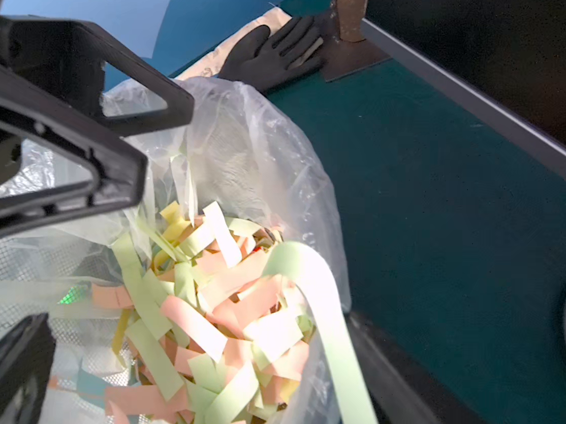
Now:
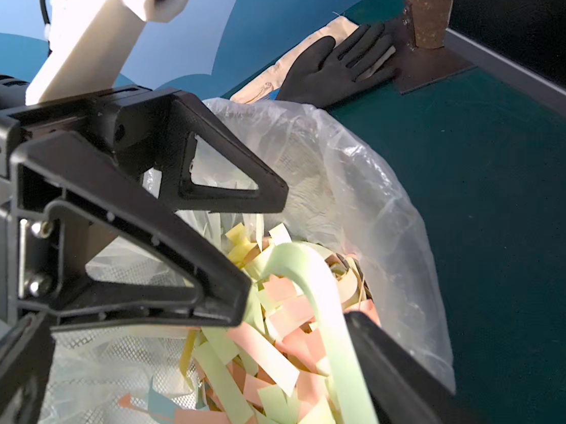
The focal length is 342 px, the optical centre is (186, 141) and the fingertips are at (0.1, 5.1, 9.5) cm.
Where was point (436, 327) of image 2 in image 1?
[339, 276]
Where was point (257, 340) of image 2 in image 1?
[188, 313]
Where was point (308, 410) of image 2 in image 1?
[234, 373]
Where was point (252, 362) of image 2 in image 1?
[184, 335]
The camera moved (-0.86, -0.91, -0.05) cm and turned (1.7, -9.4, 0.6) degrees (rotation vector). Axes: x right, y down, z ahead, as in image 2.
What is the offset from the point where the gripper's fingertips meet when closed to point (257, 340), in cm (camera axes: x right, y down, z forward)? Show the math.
In image 1: (188, 313)
Lens distortion: small, but non-square pixels can throw off triangulation
Depth ≈ 30.5 cm
Right of the camera ≈ 6.3 cm
Down from the camera ≈ 16.6 cm
From the fingertips = (right, down, depth) − fingertips = (6.3, 16.6, 30.5) − (0.1, 5.1, 9.5) = (6.2, 11.5, 21.0) cm
Between the fingers? no
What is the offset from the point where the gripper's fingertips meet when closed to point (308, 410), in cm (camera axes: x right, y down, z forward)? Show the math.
In image 1: (234, 373)
Lens distortion: small, but non-square pixels can throw off triangulation
Depth ≈ 27.0 cm
Right of the camera ≈ 9.6 cm
Down from the camera ≈ 19.9 cm
From the fingertips = (right, down, depth) − fingertips = (9.6, 19.9, 27.0) − (0.1, 5.1, 9.5) = (9.5, 14.8, 17.5) cm
Between the fingers? no
